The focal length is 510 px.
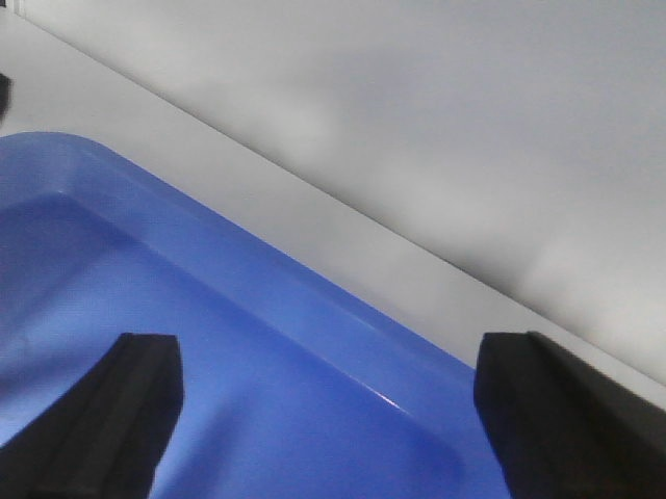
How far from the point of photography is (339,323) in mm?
271

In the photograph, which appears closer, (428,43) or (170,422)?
(170,422)

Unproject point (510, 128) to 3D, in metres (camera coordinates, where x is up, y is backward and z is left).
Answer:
(0.070, -0.345, -0.120)

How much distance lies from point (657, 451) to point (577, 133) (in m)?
0.300

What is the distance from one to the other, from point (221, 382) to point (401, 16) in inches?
10.39

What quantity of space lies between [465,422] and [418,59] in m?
0.238

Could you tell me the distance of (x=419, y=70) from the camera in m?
0.360

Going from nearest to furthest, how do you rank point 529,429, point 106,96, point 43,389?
1. point 529,429
2. point 43,389
3. point 106,96

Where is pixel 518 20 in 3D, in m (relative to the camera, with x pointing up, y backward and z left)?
(0.132, -0.320, -0.116)

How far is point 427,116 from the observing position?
36.9 cm

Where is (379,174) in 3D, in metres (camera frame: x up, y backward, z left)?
(0.046, -0.404, -0.037)

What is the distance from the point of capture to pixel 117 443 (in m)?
0.075

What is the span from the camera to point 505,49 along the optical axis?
330 millimetres

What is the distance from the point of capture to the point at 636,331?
35.8 cm

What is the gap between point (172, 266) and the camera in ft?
0.985

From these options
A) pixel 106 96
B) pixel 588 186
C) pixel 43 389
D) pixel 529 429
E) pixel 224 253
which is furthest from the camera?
pixel 106 96

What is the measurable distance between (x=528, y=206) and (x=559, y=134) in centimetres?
5.3

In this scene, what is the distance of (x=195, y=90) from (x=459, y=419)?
1.153ft

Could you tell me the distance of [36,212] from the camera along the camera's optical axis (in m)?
0.302

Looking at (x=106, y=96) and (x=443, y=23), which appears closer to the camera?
(x=443, y=23)

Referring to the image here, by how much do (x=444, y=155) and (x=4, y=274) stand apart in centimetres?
28.3

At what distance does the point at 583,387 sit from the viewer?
83 mm

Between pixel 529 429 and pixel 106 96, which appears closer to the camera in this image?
pixel 529 429
